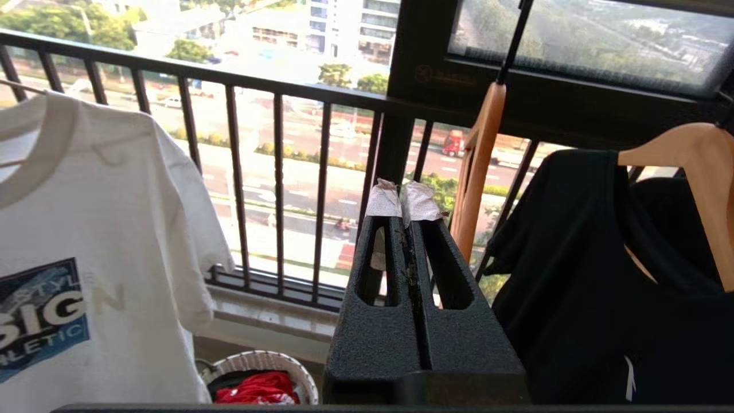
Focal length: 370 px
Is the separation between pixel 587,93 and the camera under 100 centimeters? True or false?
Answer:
True.
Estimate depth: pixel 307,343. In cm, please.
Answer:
Looks like 133.3 centimeters.
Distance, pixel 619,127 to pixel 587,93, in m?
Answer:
Somewhere around 0.112 meters.
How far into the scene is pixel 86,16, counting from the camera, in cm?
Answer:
95.7 centimeters from the camera.
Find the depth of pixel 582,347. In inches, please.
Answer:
Depth: 18.6 inches.
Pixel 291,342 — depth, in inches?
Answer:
Estimated at 53.1 inches.
